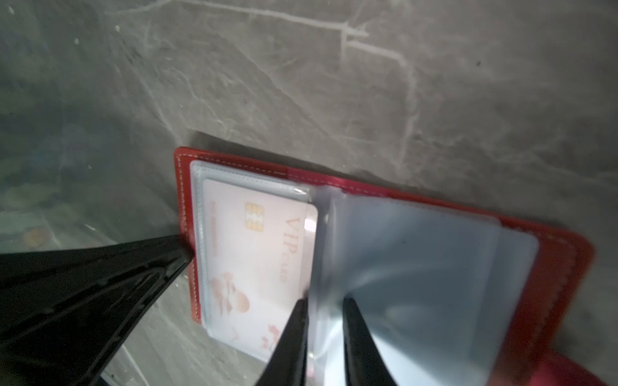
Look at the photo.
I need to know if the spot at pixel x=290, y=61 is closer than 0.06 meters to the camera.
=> No.
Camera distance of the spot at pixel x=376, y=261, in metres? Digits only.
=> 0.088
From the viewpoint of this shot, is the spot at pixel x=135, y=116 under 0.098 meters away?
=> No.
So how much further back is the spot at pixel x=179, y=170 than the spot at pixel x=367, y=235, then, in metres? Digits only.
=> 0.030
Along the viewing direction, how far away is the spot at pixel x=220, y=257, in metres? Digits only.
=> 0.115
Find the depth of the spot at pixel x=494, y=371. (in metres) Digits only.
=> 0.082
